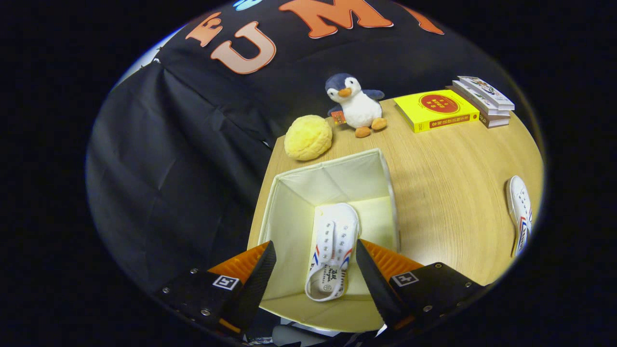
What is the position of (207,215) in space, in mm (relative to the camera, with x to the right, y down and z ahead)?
(-566, 216, 678)

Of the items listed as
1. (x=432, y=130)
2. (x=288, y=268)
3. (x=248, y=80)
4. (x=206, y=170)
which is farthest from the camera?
(x=206, y=170)

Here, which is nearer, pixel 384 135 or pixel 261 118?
pixel 384 135

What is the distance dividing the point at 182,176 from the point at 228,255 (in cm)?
55.4

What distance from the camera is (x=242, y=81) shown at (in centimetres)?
58.6

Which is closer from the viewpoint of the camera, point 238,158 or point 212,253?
point 212,253

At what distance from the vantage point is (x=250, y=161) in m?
0.927

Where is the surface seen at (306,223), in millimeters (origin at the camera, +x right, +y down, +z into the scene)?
(-17, 115, 354)

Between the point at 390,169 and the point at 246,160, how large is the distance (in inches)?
32.82

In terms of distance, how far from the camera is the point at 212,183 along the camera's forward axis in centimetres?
76.0

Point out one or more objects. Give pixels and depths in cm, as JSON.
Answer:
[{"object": "cream fabric storage box", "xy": [289, 193], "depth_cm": 31.9}, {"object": "round yellow plush", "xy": [308, 137], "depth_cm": 44.0}, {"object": "penguin toy", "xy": [354, 105], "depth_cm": 39.4}, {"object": "yellow book", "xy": [436, 111], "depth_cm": 31.6}]

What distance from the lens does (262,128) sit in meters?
0.862

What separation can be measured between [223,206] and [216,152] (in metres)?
0.366

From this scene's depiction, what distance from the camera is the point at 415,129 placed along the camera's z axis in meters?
0.352

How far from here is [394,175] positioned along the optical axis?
33.8 cm

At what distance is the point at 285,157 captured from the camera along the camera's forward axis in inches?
24.56

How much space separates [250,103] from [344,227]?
0.843 metres

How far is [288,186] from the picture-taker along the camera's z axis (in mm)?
315
